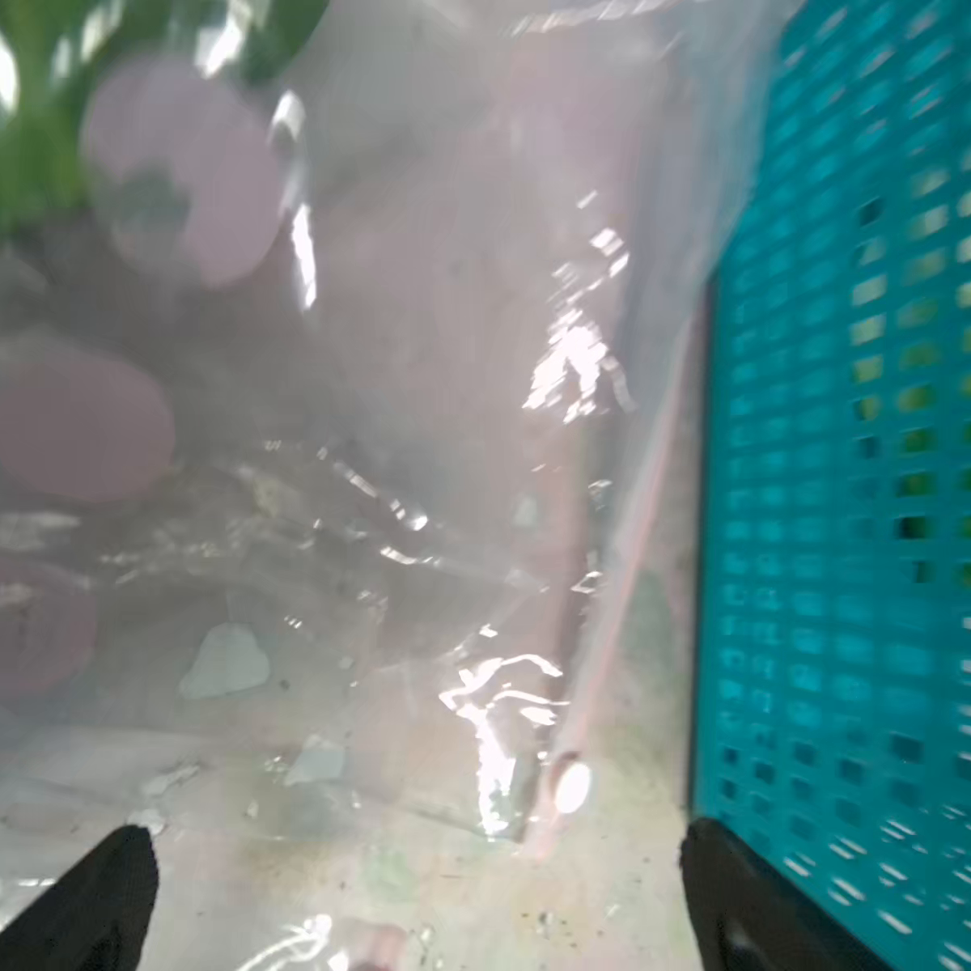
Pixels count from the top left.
Question: Looking down from my wrist, is the teal basket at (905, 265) off to my left?
Answer: No.

Question: Looking through the gripper camera, what's the vertical distance between the gripper's aim line and the teal basket in centimetres? Digits only. Use signs: + is up.
Answer: 8.0

Question: From the fingertips, how far forward (along the gripper axis) is the teal basket in centimetres? Digits only.
Answer: 8.5

